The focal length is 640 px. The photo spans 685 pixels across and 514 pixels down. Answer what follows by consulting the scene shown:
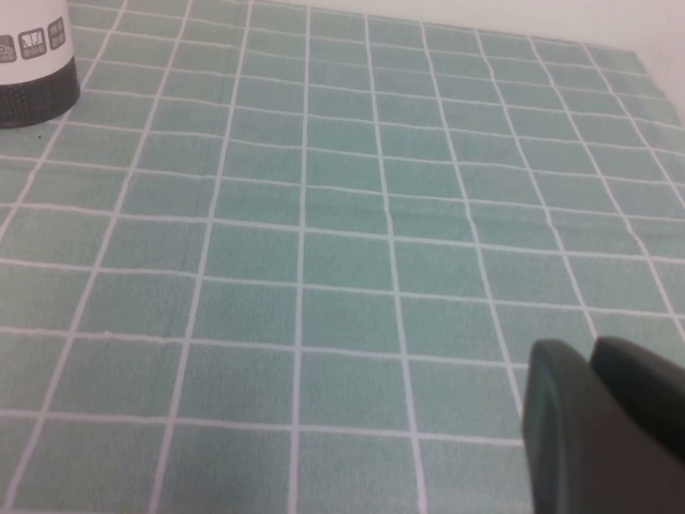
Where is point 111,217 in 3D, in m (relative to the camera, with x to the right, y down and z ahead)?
(-0.123, -0.026, 0.358)

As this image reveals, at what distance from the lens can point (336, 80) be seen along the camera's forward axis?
0.527 meters

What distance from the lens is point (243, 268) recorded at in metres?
0.347

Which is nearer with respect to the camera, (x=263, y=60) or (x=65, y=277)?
(x=65, y=277)

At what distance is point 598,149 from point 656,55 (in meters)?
0.216

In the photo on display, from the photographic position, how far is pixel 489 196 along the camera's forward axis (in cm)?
43.8

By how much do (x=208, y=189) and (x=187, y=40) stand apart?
212 millimetres

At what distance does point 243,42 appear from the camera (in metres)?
0.556

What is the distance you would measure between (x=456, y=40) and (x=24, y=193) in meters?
0.429

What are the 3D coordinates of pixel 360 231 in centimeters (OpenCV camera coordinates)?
(1.6, -2.0, 38.9)

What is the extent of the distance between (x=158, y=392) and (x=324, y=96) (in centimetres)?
30.1

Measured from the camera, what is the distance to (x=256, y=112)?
47.3 cm

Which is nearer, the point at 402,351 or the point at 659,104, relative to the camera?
the point at 402,351

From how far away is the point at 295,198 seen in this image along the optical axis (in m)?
0.402

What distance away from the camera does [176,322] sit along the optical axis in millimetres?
311

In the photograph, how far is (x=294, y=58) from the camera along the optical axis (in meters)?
0.549

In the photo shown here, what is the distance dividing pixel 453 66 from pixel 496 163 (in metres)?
0.150

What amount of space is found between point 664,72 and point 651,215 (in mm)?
275

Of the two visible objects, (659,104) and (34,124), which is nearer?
(34,124)

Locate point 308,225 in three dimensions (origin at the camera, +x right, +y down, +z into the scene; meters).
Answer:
(-0.015, -0.023, 0.385)

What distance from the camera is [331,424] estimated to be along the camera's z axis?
0.283m
